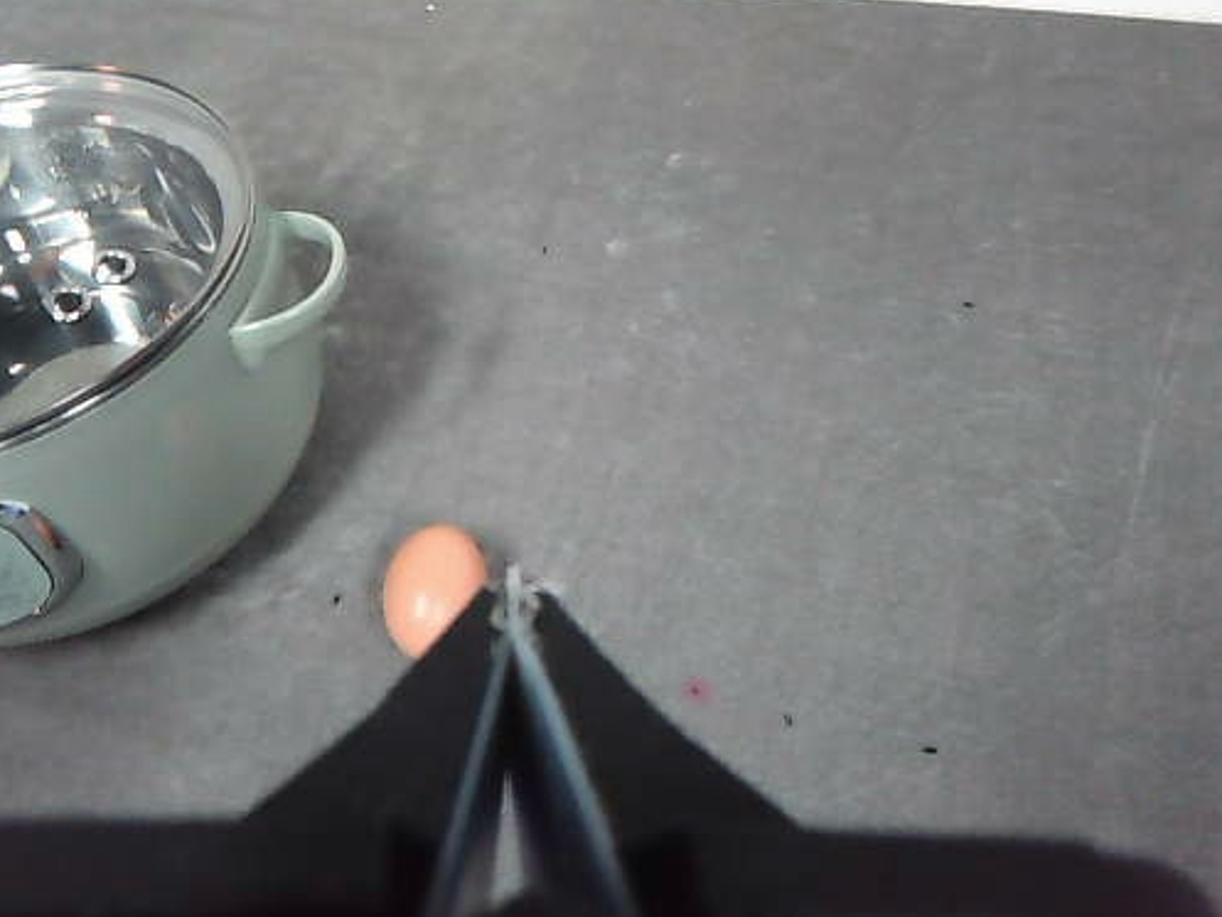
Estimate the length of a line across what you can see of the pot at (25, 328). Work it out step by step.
Real size ≈ 24.2 cm
Opposite edges: (27, 641), (35, 68)
Size in pixels = sqrt((35 - 27)^2 + (641 - 68)^2) = 573 px
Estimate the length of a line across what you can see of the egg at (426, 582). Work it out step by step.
Real size ≈ 4.9 cm
Opposite edges: (389, 627), (469, 533)
Size in pixels = sqrt((469 - 389)^2 + (627 - 533)^2) = 123 px
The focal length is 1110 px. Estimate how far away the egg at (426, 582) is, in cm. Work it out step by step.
Depth = focal length * real size / size in pixels = 1110 * 4.9 / 123 = 44.2 cm
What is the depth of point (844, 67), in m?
0.696
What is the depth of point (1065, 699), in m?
0.426
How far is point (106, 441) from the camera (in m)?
0.397
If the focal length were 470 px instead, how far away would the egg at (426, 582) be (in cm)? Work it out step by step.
Depth = focal length * real size / size in pixels = 470 * 4.9 / 123 = 18.7 cm
